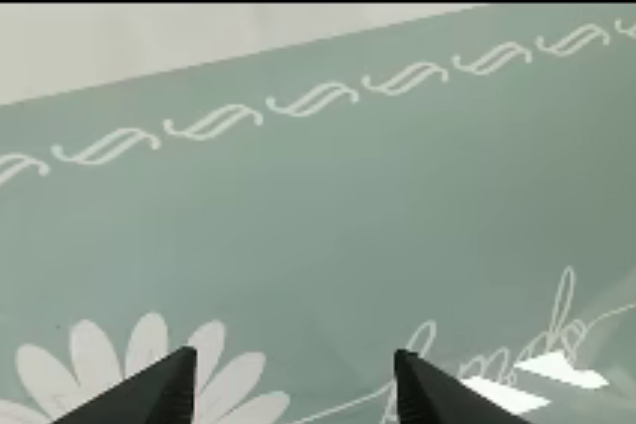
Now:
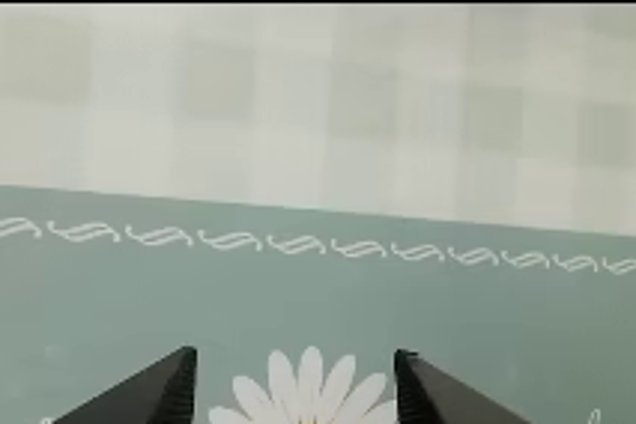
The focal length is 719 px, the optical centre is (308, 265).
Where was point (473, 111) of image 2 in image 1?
out of view
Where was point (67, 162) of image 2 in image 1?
out of view
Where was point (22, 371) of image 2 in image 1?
out of view
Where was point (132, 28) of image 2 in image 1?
out of view
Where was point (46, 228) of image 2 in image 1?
out of view
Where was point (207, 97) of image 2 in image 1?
out of view
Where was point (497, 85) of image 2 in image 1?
out of view
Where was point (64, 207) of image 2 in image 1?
out of view
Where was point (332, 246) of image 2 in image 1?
[54, 154]
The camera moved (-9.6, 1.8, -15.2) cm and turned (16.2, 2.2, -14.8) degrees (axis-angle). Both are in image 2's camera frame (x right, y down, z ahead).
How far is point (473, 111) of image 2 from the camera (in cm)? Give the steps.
In image 1: out of view, so can't triangulate
Depth by eye ≈ 39.3 cm
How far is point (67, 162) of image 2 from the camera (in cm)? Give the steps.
In image 1: out of view, so can't triangulate
Depth by eye ≈ 32.7 cm
